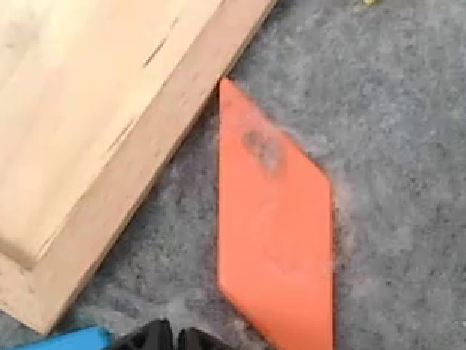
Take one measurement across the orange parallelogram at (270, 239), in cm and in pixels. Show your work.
Actual size ≈ 2.6 cm
Edge pixels: (216, 239), (335, 239)
Size in the image = 335 - 216 = 119 px
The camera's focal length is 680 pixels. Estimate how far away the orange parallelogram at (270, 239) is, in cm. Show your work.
Distance = focal length * actual size / size in the image = 680 * 2.6 / 119 = 14.9 cm
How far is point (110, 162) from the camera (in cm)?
14.9
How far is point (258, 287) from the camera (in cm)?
14.8
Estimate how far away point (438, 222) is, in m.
0.166
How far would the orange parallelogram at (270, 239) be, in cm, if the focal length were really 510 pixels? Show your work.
Distance = focal length * actual size / size in the image = 510 * 2.6 / 119 = 11.1 cm
